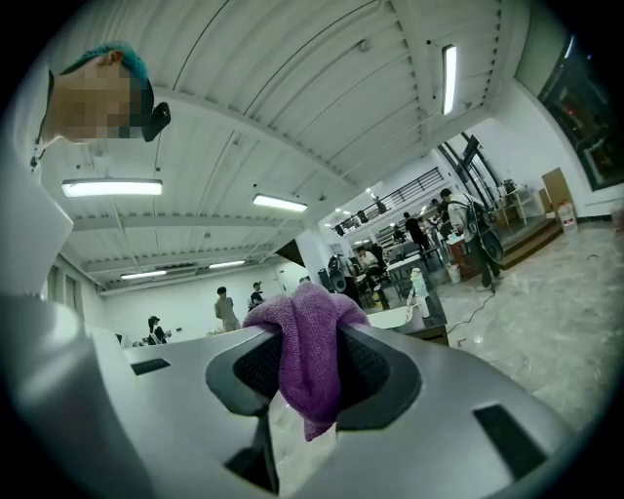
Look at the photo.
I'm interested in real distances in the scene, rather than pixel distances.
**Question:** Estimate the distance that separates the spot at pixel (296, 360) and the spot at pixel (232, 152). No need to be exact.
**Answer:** 2.1 metres.

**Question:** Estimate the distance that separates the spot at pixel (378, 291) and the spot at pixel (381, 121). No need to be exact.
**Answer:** 2.4 metres.

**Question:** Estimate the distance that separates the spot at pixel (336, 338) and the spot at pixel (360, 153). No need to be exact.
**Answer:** 3.0 metres.

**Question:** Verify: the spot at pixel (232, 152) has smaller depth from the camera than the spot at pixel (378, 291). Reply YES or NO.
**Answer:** NO.

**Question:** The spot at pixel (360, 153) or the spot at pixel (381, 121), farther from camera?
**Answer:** The spot at pixel (360, 153).

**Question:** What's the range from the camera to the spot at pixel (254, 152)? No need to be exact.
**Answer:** 1.6 metres.

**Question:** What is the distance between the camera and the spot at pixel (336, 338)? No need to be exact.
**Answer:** 0.1 metres.

